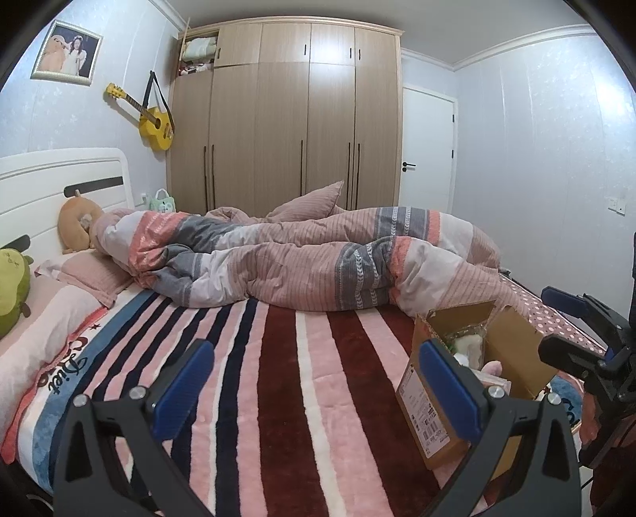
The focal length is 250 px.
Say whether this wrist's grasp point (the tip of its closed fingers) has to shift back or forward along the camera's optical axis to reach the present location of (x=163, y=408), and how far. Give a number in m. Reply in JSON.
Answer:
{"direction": "back", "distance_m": 0.069}

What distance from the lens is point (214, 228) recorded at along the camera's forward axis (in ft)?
2.509

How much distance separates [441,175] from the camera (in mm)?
2609

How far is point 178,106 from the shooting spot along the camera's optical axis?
1.583 m

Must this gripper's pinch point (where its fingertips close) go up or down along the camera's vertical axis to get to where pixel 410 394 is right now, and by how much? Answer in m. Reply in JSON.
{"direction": "down", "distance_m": 0.147}

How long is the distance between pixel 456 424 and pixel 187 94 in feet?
8.271

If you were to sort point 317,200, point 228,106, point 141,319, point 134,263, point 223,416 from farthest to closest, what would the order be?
point 228,106, point 317,200, point 134,263, point 141,319, point 223,416

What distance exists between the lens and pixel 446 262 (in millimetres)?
486

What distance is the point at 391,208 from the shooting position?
2.477ft

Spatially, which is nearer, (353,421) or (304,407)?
(353,421)

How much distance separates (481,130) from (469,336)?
2812mm

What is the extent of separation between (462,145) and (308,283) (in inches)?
115.67

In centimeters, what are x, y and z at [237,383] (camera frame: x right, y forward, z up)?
(-14.1, 38.6, -20.4)

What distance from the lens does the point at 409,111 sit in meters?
2.246

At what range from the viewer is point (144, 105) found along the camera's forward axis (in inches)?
46.32

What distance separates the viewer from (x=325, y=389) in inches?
14.93

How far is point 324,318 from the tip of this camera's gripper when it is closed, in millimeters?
468

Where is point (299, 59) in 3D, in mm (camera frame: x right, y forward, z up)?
(-156, 1540, 1831)

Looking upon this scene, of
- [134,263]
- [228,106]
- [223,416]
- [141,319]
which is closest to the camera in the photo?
[223,416]

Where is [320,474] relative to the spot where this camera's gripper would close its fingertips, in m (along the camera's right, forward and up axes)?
(0.006, 0.106, -0.236)

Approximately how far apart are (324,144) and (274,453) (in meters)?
2.112

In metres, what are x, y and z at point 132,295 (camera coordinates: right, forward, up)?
(-0.619, 0.641, -0.089)

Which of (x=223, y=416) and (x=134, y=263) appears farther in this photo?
(x=134, y=263)

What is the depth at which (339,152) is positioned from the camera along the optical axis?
6.370 ft

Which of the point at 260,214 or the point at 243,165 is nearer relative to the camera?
the point at 243,165

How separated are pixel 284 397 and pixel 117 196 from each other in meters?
1.470

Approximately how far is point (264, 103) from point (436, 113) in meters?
2.046
